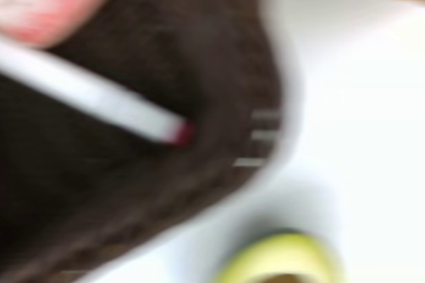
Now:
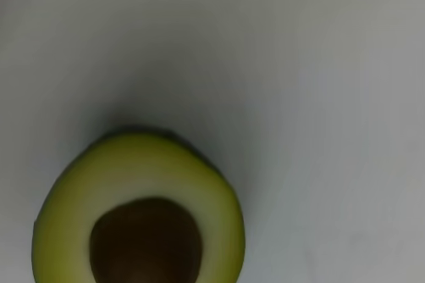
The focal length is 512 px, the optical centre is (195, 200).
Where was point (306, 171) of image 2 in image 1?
[346, 277]
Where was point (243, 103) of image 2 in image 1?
[315, 226]
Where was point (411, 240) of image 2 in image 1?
out of view
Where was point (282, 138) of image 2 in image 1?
[334, 253]
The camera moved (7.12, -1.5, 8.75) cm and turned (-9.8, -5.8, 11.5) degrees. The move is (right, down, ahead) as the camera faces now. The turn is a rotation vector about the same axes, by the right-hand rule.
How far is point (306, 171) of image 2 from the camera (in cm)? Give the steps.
Same point in image 1: (346, 277)
Lens distortion: small
Without the rotation = (346, 277) rotated by (9.8, 5.8, -11.5) degrees = (407, 153)
Shift in x = 407 - 306 = 101 px
Pixels from centre = 407 - 195 = 212 px
Depth = (focal length * move right - pixels from centre * move ahead) / shift = (512 * 7.12 - 212 * 8.75) / 101 = (3645.44 - 1855) / 101 = 1790.44 / 101 = 17.7 cm
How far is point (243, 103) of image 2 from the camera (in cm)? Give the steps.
Same point in image 1: (315, 226)
Lens distortion: small
Without the rotation = (315, 226) rotated by (9.8, 5.8, -11.5) degrees = (366, 107)
Shift in x = 366 - 243 = 123 px
Pixels from centre = 366 - 195 = 171 px
Depth = (focal length * move right - pixels from centre * move ahead) / shift = (512 * 7.12 - 171 * 8.75) / 123 = (3645.44 - 1496.25) / 123 = 2149.19 / 123 = 17.5 cm
